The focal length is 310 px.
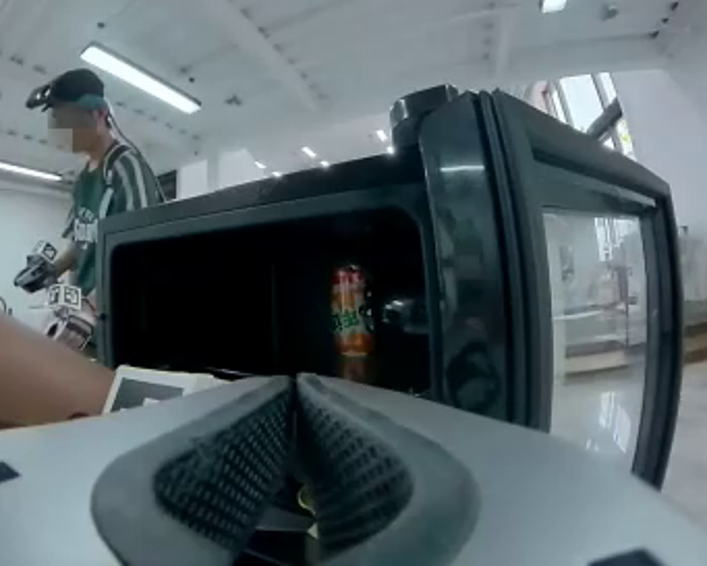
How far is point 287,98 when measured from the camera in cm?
310.0

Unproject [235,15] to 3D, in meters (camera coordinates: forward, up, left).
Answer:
(1.658, 1.953, 0.808)

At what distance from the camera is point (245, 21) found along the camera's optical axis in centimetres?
176.8

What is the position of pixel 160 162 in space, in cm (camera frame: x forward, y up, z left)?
(382.3, 172.4, 284.2)

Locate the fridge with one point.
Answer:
(245, 291)

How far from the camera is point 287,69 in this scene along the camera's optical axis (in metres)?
2.46

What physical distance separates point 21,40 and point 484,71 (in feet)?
14.57

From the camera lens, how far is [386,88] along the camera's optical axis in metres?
3.10

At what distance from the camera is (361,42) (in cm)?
233.2

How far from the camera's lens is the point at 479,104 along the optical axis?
12.8 centimetres

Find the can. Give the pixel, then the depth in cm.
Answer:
(347,307), 39.9 cm

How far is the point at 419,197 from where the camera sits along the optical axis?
0.18m

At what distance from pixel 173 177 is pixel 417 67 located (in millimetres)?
3775

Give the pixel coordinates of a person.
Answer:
(100,185)

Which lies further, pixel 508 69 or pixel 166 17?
pixel 508 69

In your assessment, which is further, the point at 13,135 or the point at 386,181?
the point at 13,135

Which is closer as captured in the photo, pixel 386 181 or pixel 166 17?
pixel 386 181

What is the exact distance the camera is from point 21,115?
2.06 m

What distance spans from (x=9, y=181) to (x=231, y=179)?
3840mm

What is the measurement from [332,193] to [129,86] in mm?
3562
